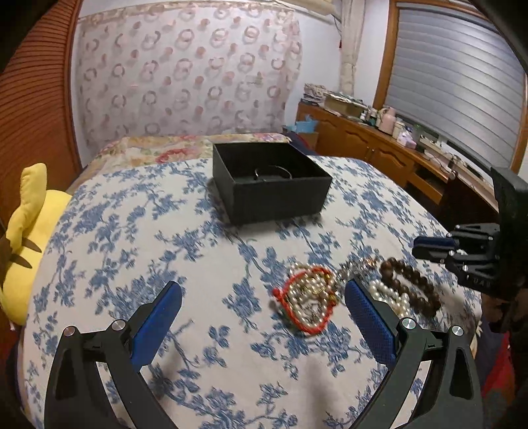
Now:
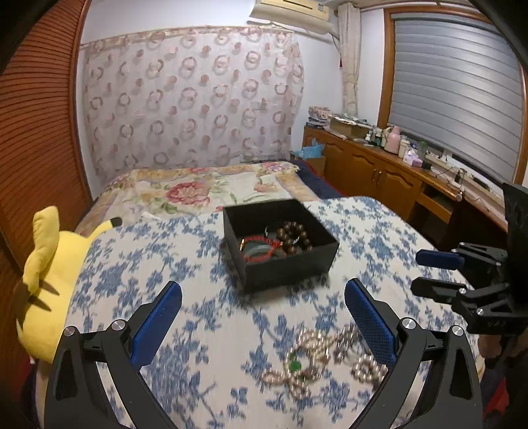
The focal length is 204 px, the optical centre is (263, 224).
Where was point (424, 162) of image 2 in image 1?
[418, 145]
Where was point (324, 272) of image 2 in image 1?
[316, 213]
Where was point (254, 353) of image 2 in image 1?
[239, 286]
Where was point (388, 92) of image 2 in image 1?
[386, 76]
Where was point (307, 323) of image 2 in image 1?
[299, 258]
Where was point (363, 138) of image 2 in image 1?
[357, 117]
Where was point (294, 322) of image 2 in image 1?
[284, 255]
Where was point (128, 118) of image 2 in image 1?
[121, 89]
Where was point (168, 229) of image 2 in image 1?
[155, 171]
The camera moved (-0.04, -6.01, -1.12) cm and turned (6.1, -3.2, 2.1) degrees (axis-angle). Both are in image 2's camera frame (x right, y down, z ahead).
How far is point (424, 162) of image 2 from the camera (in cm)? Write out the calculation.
Same point in image 1: (418, 145)
Lens distortion: too large to triangulate
Depth by eye ~ 119.7 cm
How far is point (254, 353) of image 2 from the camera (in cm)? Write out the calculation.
Same point in image 1: (239, 286)
Lens distortion: too large to triangulate
Depth by eye ~ 18.1 cm
